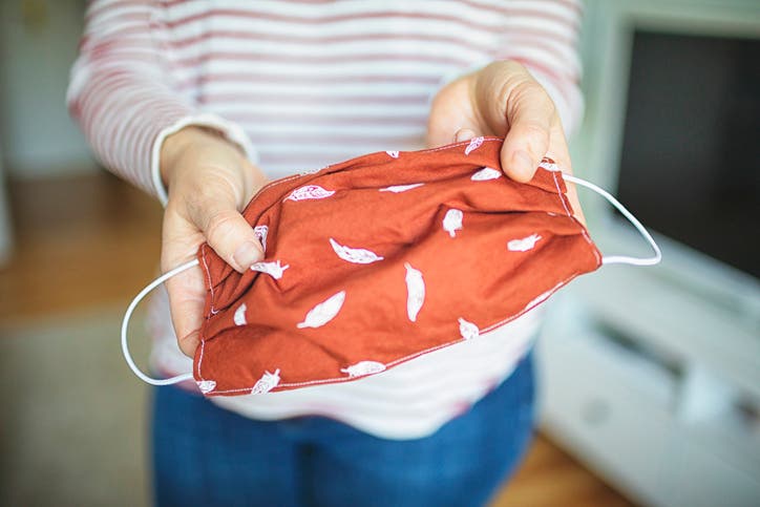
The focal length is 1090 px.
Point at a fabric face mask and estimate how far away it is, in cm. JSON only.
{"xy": [382, 268], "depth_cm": 51.9}
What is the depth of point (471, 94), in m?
0.601
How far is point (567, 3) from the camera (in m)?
0.659
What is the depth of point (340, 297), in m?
0.518
